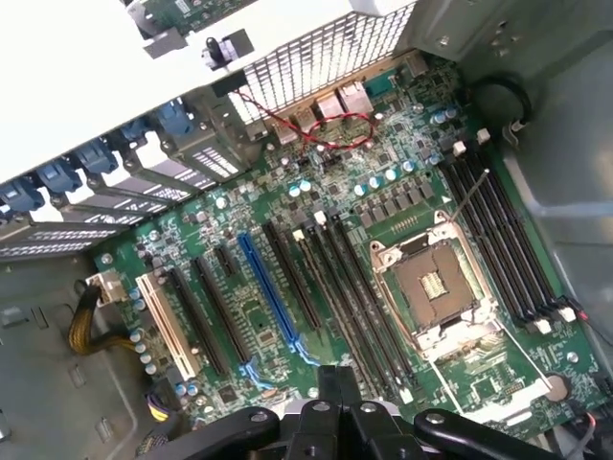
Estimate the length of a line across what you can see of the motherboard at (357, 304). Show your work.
Physical size ≈ 30.5 cm
Endpoints: (176, 396), (529, 219)
Size in the image = sqrt((529 - 176)^2 + (396 - 219)^2) = 395 px
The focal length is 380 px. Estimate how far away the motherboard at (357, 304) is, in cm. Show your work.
Distance from the camera = focal length * physical size / size in the image = 380 * 30.5 / 395 = 29.3 cm
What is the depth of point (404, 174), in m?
0.29
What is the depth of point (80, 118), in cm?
14.2
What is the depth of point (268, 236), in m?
0.28
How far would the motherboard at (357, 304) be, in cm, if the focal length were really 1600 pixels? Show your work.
Distance from the camera = focal length * physical size / size in the image = 1600 * 30.5 / 395 = 123.5 cm
